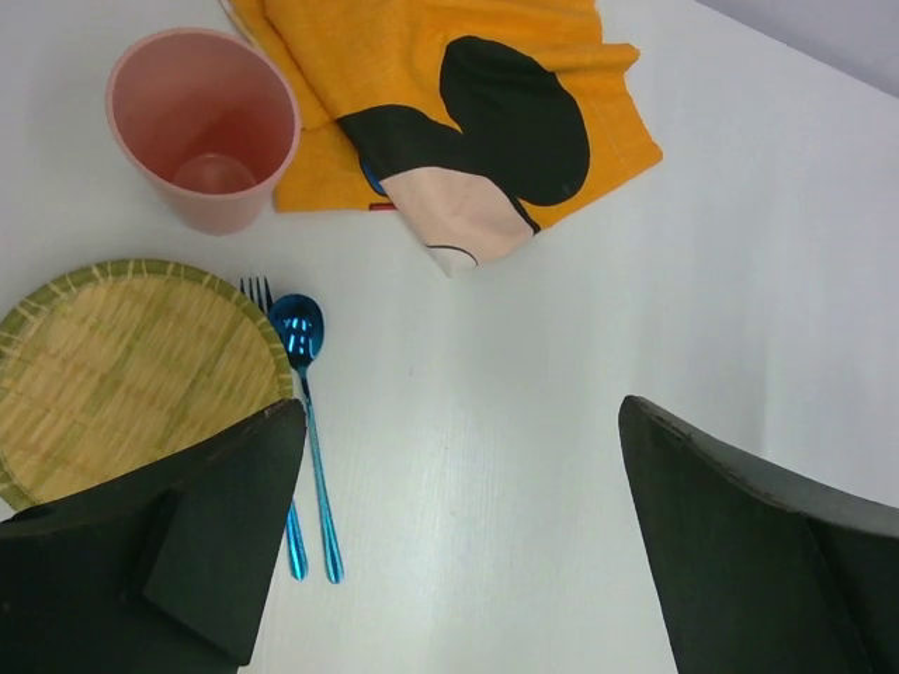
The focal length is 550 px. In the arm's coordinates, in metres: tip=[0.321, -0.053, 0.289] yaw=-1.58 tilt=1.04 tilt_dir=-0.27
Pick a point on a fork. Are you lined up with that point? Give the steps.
Fork: pixel (257, 291)
Spot straight below the gripper: (315, 405)
Error right in the image: about -0.044 m
Error up in the image: about 0.081 m
Image right, in the arm's axes = (cos(yaw), sin(yaw)) = (cos(-1.58), sin(-1.58)) = (-0.009, -1.000)
Image up, in the arm's axes = (-sin(yaw), cos(yaw)) = (1.000, -0.009)
Move = error right * image right + error up * image up = -0.044 * (-0.009, -1.000) + 0.081 * (1.000, -0.009) = (0.081, 0.043) m
New position = tip + move = (0.321, -0.053) + (0.081, 0.043) = (0.402, -0.010) m
Distance to move = sqrt(0.081^2 + 0.043^2) = 0.092 m
Lined up (within 0.02 m)? 0.092 >= 0.02, so no
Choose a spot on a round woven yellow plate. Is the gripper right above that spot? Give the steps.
Round woven yellow plate: pixel (132, 358)
Spot straight below the gripper: (315, 405)
Error right in the image: about -0.118 m
Error up in the image: about 0.030 m
Image right, in the arm's axes = (cos(yaw), sin(yaw)) = (cos(-1.58), sin(-1.58)) = (-0.009, -1.000)
Image up, in the arm's axes = (-sin(yaw), cos(yaw)) = (1.000, -0.009)
Move = error right * image right + error up * image up = -0.118 * (-0.009, -1.000) + 0.030 * (1.000, -0.009) = (0.031, 0.118) m
New position = tip + move = (0.321, -0.053) + (0.031, 0.118) = (0.352, 0.065) m
Distance to move = sqrt(0.031^2 + 0.118^2) = 0.122 m
Lined up (within 0.02 m)? 0.122 >= 0.02, so no
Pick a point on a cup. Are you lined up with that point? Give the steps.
Cup: pixel (201, 108)
Spot straight below the gripper: (315, 405)
Error right in the image: about -0.083 m
Error up in the image: about 0.177 m
Image right, in the arm's axes = (cos(yaw), sin(yaw)) = (cos(-1.58), sin(-1.58)) = (-0.009, -1.000)
Image up, in the arm's axes = (-sin(yaw), cos(yaw)) = (1.000, -0.009)
Move = error right * image right + error up * image up = -0.083 * (-0.009, -1.000) + 0.177 * (1.000, -0.009) = (0.178, 0.081) m
New position = tip + move = (0.321, -0.053) + (0.178, 0.081) = (0.499, 0.028) m
Distance to move = sqrt(0.178^2 + 0.081^2) = 0.196 m
Lined up (within 0.02 m)? 0.196 >= 0.02, so no
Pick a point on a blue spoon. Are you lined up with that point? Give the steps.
Blue spoon: pixel (298, 319)
Spot straight below the gripper: (315, 405)
Error right in the image: about -0.017 m
Error up in the image: about 0.059 m
Image right, in the arm's axes = (cos(yaw), sin(yaw)) = (cos(-1.58), sin(-1.58)) = (-0.009, -1.000)
Image up, in the arm's axes = (-sin(yaw), cos(yaw)) = (1.000, -0.009)
Move = error right * image right + error up * image up = -0.017 * (-0.009, -1.000) + 0.059 * (1.000, -0.009) = (0.059, 0.016) m
New position = tip + move = (0.321, -0.053) + (0.059, 0.016) = (0.380, -0.037) m
Distance to move = sqrt(0.059^2 + 0.016^2) = 0.061 m
Lined up (within 0.02 m)? 0.061 >= 0.02, so no
